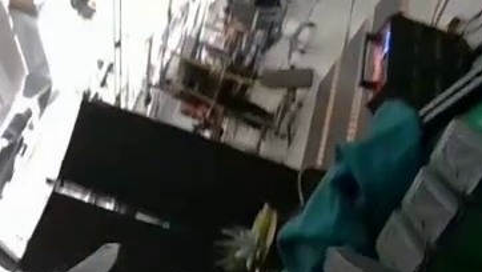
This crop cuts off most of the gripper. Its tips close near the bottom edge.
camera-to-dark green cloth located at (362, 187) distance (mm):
432
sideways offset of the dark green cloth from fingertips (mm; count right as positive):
165
